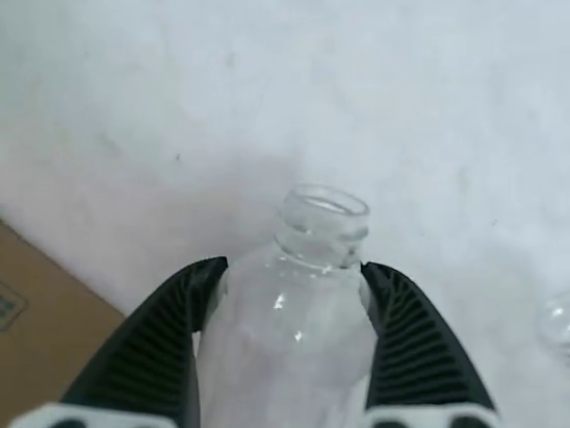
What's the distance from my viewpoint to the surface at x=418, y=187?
It's about 14.4 centimetres away.

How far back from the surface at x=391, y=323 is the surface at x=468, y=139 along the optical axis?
Depth difference is 3.1 centimetres.

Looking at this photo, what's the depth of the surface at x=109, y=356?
9.2 centimetres or so.

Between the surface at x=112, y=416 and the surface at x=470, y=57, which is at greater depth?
Farther: the surface at x=470, y=57

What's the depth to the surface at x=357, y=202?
Approximately 14.6 centimetres.

